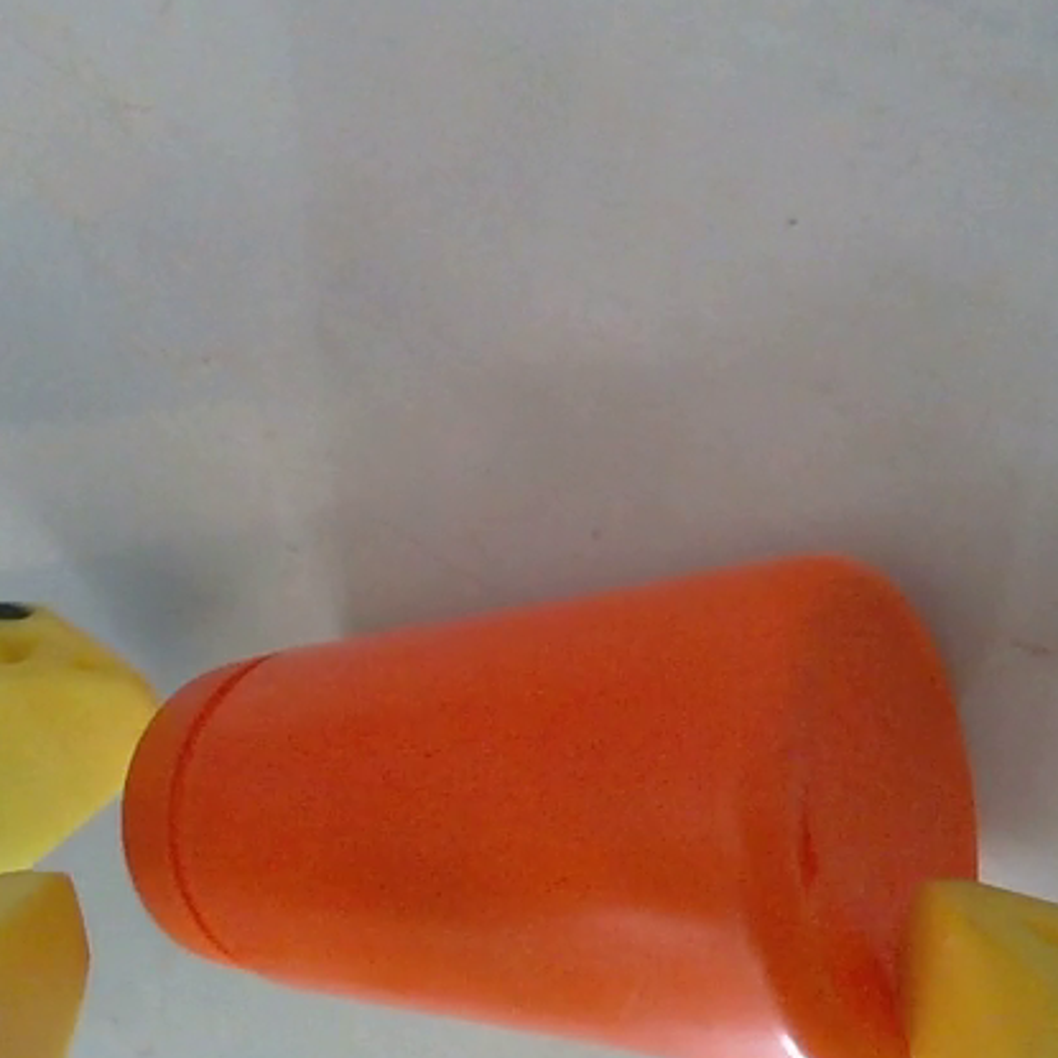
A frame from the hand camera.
### So how long's the bottle? Round it.
11cm.

